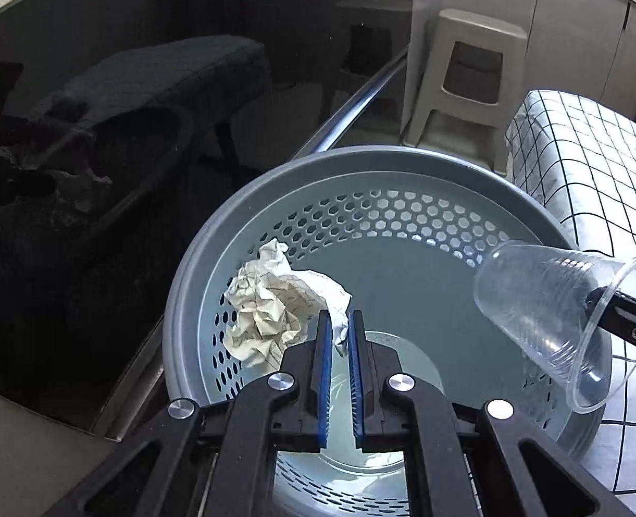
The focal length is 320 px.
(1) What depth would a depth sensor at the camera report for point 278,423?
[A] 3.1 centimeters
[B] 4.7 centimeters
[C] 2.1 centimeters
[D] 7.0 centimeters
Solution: D
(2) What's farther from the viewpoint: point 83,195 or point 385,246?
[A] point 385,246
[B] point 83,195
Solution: A
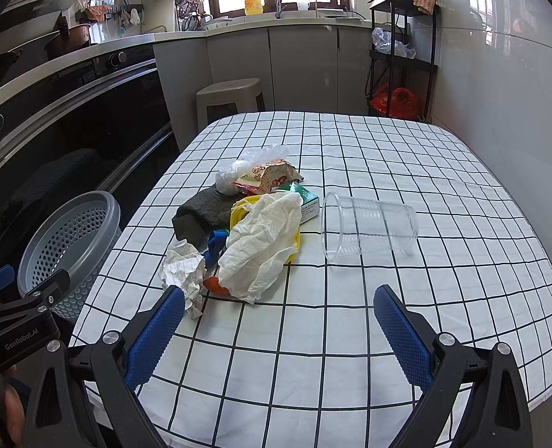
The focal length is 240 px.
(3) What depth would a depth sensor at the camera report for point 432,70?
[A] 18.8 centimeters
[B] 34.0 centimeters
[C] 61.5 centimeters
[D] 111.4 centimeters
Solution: C
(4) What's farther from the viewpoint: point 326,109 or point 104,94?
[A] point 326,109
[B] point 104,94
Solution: A
